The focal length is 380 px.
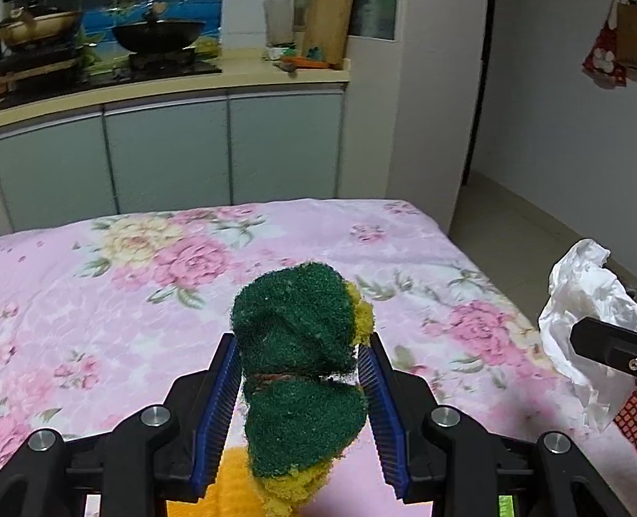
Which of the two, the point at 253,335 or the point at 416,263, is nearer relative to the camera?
the point at 253,335

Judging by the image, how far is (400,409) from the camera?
3.09 inches

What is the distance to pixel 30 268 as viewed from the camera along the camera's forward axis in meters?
0.33

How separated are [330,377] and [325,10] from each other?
1307mm

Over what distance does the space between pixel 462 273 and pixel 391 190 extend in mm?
744

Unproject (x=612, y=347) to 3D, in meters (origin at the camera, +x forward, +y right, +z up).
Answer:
(0.126, 0.127, -0.038)

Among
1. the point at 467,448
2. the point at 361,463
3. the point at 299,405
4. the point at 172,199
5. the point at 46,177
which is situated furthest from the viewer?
the point at 172,199

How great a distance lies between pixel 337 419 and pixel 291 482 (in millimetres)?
21

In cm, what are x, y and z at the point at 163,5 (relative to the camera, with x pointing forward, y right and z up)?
(100.0, -50.5, 84.5)

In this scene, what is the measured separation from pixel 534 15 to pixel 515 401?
231.2 cm

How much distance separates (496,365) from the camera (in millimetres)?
297

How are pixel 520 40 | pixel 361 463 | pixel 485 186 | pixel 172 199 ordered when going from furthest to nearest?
pixel 485 186 → pixel 520 40 → pixel 172 199 → pixel 361 463

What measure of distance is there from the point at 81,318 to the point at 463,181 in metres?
2.54

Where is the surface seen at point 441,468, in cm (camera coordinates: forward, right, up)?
(6.4, 2.4, -4.1)

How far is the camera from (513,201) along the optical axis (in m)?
2.21

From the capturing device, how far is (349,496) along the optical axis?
20.5 centimetres

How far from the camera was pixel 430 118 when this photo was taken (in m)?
1.02

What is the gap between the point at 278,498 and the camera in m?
0.09

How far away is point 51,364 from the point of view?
0.25m

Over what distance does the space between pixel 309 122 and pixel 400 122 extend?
31.3cm

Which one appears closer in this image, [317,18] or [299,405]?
[299,405]

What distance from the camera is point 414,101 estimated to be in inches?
38.29

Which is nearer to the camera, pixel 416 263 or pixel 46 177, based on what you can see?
pixel 416 263
